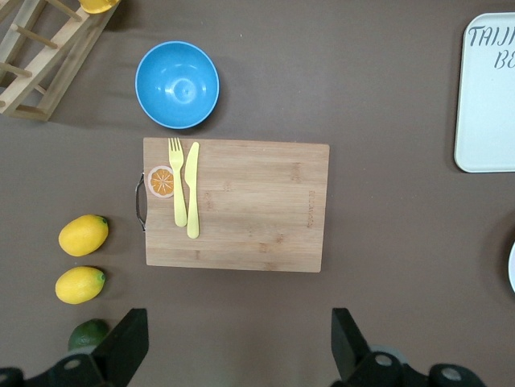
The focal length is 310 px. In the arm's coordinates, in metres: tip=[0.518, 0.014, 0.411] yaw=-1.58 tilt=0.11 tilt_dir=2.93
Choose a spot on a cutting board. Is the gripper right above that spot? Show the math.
Cutting board: pixel (261, 193)
Spot straight below the gripper: (259, 188)
Offset right in the picture ≈ 0.005 m
Offset up in the picture ≈ -0.009 m
Picture right, in the arm's axes = (cos(yaw), sin(yaw)) = (cos(-1.58), sin(-1.58)) = (-0.009, -1.000)
Picture up, in the arm's axes = (-sin(yaw), cos(yaw)) = (1.000, -0.009)
Move = offset right × picture right + offset up × picture up = 0.005 × (-0.009, -1.000) + (-0.009) × (1.000, -0.009) = (-0.009, -0.005) m
Target = tip + move = (0.518, 0.014) + (-0.009, -0.005) = (0.509, 0.009) m
Length of the move = √((-0.009)² + (-0.005)²) = 0.010 m
Lined up (within 0.02 m)? 0.010 < 0.02, so yes
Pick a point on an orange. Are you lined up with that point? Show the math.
Orange: pixel (162, 175)
Spot straight below the gripper: (259, 188)
Offset right in the picture ≈ -0.172 m
Offset up in the picture ≈ 0.027 m
Picture right, in the arm's axes = (cos(yaw), sin(yaw)) = (cos(-1.58), sin(-1.58)) = (-0.009, -1.000)
Picture up, in the arm's axes = (-sin(yaw), cos(yaw)) = (1.000, -0.009)
Move = offset right × picture right + offset up × picture up = -0.172 × (-0.009, -1.000) + 0.027 × (1.000, -0.009) = (0.029, 0.172) m
Target = tip + move = (0.518, 0.014) + (0.029, 0.172) = (0.547, 0.186) m
Length of the move = √(0.029² + 0.172²) = 0.174 m
Lined up (within 0.02 m)? 0.174 ≥ 0.02, so no
